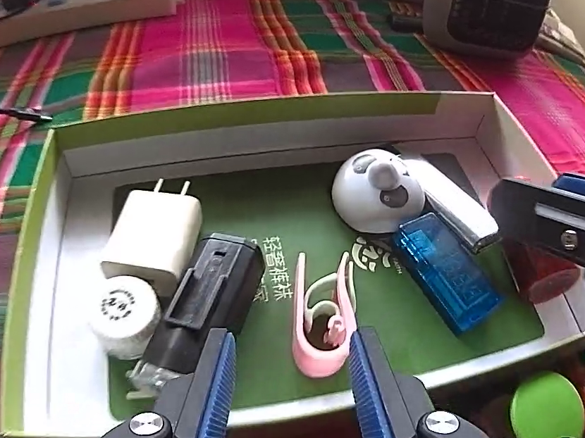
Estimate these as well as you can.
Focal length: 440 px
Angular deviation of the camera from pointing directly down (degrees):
41°
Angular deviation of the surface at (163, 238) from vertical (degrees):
89°
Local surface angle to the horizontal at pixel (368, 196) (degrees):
40°
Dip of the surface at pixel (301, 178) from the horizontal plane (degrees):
1°
